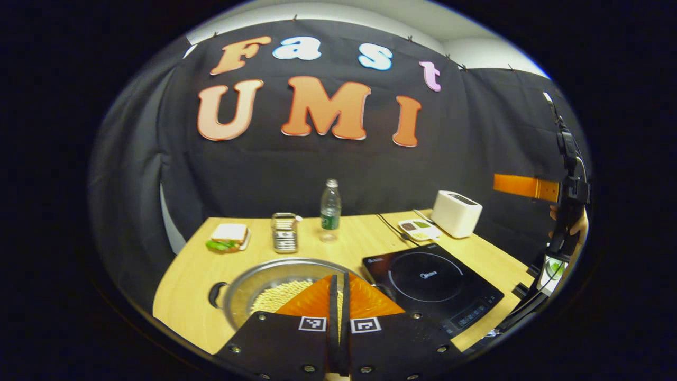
**Question:** Check whether the distance from the camera to pixel column 458, row 217 is below 23 cm.
**Answer:** Nope

**Question:** Estimate the distance from the camera to pixel column 252, row 197. Answer in cm.
**Answer:** 73.9

**Question:** Depth estimate for pixel column 425, row 163, please. Answer in cm.
**Answer:** 80.2

**Question:** Looking at this photo, is pixel column 272, row 299 farther from the camera than pixel column 238, row 157?
**Answer:** Nope

**Question:** Check which of pixel column 257, row 160 and pixel column 388, row 199 is farther from the camera.
**Answer:** pixel column 388, row 199

**Question:** What is the true 3D distance from pixel column 252, row 197 to pixel column 257, row 160 in cm?
**Answer:** 20.6

